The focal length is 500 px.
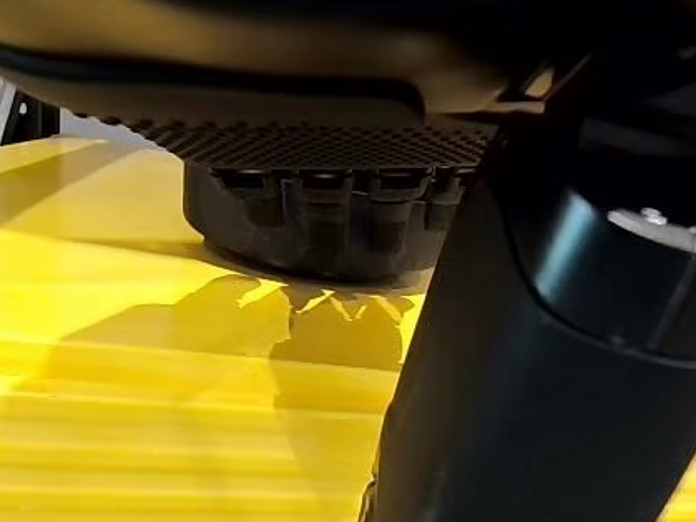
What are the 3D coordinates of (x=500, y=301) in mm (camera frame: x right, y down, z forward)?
(16, 4, 53)

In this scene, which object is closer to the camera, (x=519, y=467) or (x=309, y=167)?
(x=519, y=467)

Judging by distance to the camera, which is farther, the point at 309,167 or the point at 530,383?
the point at 309,167

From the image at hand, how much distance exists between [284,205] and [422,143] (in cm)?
6.1

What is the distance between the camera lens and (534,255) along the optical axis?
0.163 feet

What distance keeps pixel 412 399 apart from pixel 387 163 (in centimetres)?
4.9

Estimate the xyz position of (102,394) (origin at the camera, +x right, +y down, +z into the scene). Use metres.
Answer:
(-0.064, 0.035, 0.133)

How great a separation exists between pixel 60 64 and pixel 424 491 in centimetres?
6.7

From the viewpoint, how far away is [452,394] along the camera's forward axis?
0.195ft

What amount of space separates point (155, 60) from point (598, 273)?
51 millimetres

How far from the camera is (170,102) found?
68 mm

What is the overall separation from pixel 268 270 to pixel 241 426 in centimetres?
7.6

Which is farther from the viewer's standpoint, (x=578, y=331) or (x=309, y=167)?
(x=309, y=167)

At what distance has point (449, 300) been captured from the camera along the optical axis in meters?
0.061

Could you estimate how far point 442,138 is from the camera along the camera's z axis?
7.9cm

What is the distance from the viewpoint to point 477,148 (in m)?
0.085

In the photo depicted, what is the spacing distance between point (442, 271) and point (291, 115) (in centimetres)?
3.0

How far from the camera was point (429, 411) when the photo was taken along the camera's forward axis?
0.063 m

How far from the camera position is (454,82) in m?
0.058

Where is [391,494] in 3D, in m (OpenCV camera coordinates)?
(0.006, 0.033, 0.071)

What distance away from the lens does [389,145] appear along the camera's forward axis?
0.084 m
